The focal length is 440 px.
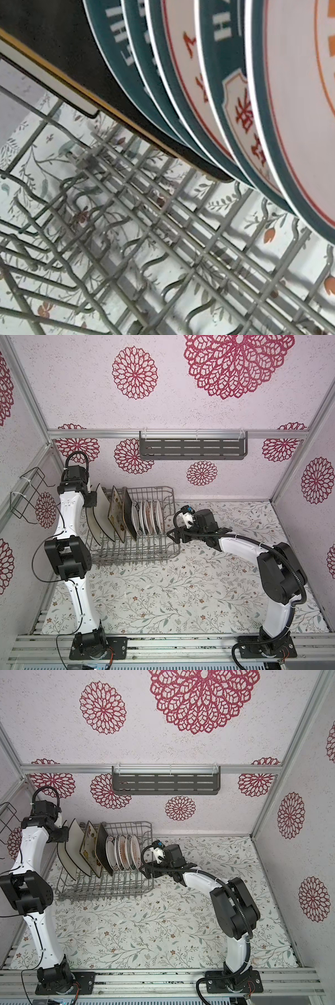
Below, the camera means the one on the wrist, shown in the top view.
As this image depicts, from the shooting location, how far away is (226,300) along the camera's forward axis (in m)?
0.271

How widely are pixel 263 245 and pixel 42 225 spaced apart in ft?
0.799

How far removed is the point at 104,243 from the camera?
38.2cm

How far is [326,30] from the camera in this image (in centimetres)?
14.4

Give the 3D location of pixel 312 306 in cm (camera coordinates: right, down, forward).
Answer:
(8.0, 7.4, 23.9)

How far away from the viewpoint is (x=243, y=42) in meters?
0.155

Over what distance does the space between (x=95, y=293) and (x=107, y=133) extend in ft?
0.531

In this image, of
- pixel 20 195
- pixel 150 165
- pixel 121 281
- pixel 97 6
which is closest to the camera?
pixel 97 6

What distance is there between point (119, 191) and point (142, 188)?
0.067ft

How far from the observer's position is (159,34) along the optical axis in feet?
0.568

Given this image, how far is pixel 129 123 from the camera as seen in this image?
27.3 centimetres

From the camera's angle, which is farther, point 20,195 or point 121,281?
point 20,195

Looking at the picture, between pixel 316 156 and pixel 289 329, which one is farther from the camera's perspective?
pixel 289 329

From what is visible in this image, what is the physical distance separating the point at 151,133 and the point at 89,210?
14.4cm

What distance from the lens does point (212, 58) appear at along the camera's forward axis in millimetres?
148

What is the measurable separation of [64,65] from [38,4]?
2.7cm

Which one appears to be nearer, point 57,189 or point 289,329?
point 289,329

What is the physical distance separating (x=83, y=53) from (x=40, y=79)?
36 millimetres

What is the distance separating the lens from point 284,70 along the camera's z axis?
140 mm

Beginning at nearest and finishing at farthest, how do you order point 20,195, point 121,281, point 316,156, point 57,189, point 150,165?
point 316,156 → point 121,281 → point 150,165 → point 57,189 → point 20,195

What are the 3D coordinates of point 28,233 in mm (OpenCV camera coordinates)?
(-110, 54, 446)

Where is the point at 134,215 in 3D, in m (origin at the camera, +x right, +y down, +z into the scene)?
(-0.021, 0.034, 0.363)

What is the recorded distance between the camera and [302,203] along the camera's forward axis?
0.479 feet
